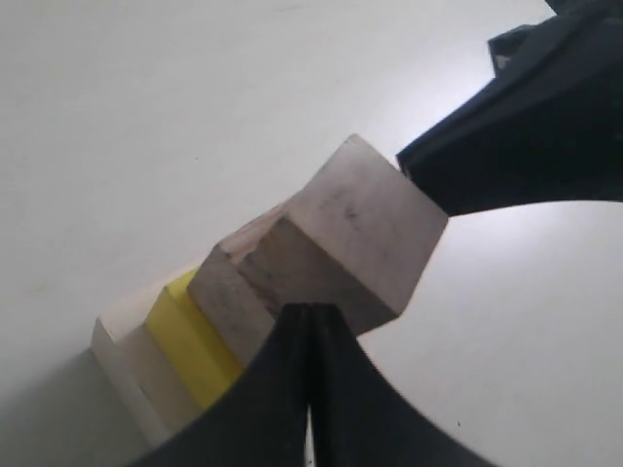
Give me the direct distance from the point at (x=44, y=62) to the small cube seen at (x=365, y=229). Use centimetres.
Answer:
34.1 centimetres
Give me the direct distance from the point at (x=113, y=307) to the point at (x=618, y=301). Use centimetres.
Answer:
53.0 centimetres
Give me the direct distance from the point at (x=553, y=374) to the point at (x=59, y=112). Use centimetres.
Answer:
47.4 centimetres
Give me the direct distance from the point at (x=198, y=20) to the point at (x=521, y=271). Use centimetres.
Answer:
39.9 centimetres
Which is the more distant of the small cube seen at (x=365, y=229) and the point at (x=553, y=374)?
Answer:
the point at (x=553, y=374)
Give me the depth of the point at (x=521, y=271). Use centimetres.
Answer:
48.7 centimetres
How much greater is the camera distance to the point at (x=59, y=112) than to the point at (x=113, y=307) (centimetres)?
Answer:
11.7 centimetres
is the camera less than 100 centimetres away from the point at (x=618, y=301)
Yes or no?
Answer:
yes
